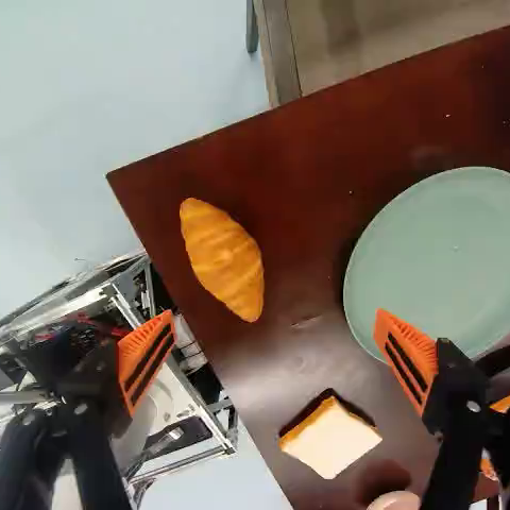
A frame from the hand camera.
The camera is 28 cm above the table.
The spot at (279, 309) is 0 cm above the table.
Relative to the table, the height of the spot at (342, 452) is 2 cm.
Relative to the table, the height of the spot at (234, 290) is 4 cm.
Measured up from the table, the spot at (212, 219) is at 3 cm.
